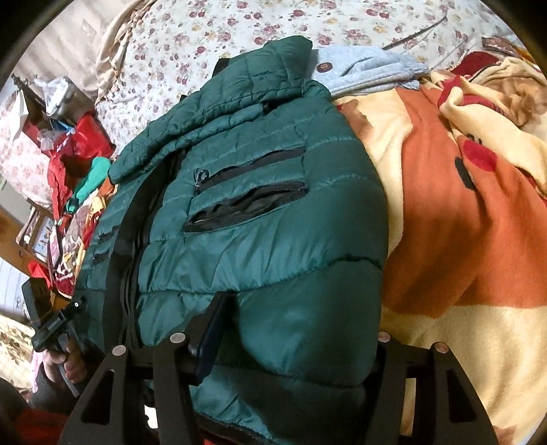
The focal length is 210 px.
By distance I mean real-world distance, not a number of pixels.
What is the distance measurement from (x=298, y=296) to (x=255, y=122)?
21.3 centimetres

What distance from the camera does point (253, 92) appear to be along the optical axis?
0.735 ft

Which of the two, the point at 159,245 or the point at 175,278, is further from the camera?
the point at 159,245

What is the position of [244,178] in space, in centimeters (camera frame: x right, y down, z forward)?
(-2.4, -4.9, 15.7)

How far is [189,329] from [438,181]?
17.2 centimetres

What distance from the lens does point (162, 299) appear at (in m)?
0.135

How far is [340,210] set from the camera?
0.324ft

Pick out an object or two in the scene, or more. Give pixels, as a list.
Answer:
- light blue-grey garment [362, 68]

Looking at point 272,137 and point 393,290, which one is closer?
point 393,290

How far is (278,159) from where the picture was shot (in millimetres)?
150

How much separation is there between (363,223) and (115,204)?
41.2 centimetres

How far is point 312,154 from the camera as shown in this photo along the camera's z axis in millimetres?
136

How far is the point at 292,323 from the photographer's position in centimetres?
8.1

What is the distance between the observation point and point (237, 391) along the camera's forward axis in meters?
0.076

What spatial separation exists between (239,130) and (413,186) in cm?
19.6

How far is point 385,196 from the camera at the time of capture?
4.32 inches

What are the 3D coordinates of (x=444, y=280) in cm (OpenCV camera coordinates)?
(9.3, 2.1, 8.7)

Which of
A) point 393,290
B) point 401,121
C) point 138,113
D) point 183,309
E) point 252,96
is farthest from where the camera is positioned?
point 138,113
